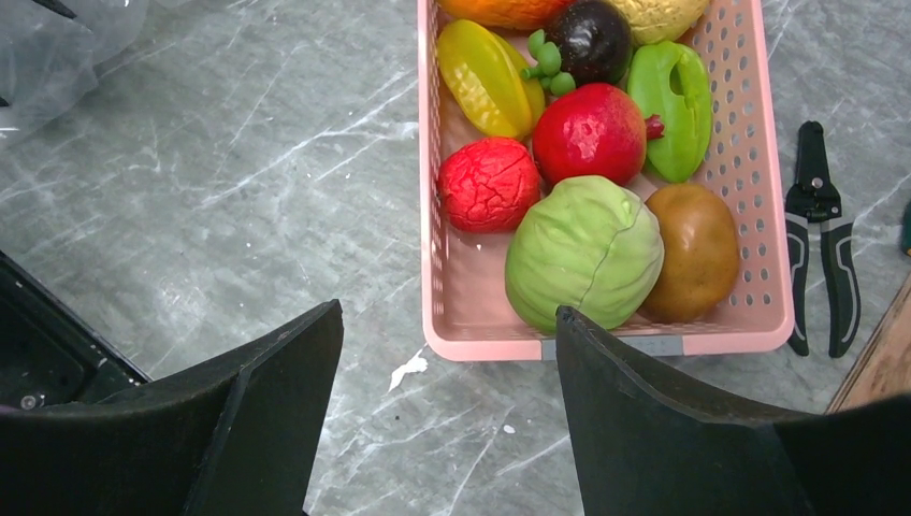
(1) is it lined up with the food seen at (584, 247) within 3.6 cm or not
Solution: No
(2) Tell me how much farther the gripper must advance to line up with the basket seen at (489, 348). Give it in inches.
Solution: 1.8 in
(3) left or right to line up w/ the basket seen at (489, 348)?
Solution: Right
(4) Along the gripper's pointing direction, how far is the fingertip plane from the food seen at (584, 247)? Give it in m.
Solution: 0.077 m
